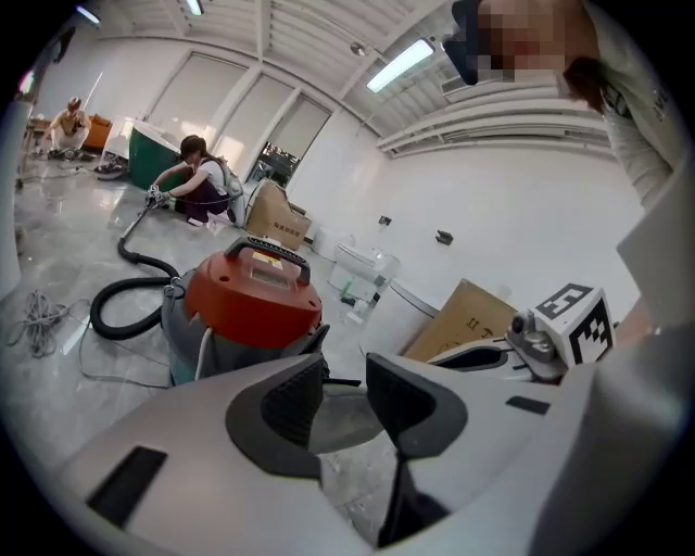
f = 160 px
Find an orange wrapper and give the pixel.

orange wrapper not visible

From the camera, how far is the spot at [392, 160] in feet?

9.6 ft

